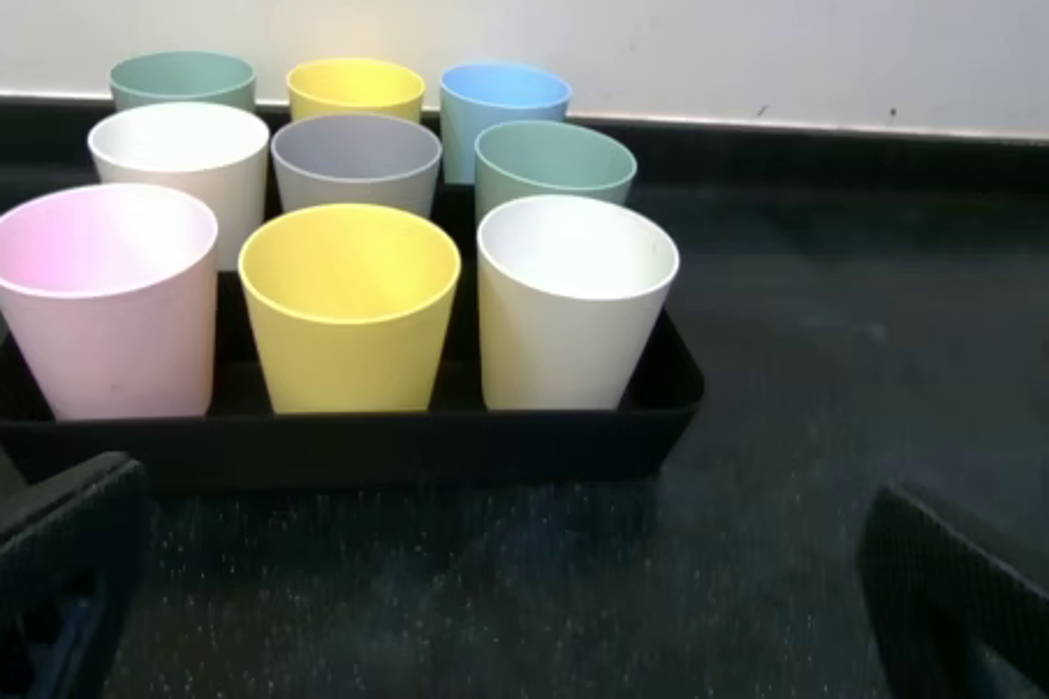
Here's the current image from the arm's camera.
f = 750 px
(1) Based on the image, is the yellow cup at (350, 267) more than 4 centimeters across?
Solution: Yes.
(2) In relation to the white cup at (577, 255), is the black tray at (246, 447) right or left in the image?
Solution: Left.
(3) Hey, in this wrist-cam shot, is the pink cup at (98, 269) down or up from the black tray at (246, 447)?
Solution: Up.
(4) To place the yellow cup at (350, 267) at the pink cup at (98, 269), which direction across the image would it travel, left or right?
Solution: Left.
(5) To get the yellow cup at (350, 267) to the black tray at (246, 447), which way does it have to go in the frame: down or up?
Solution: Down.
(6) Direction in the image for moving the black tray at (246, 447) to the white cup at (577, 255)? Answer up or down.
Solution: Up.
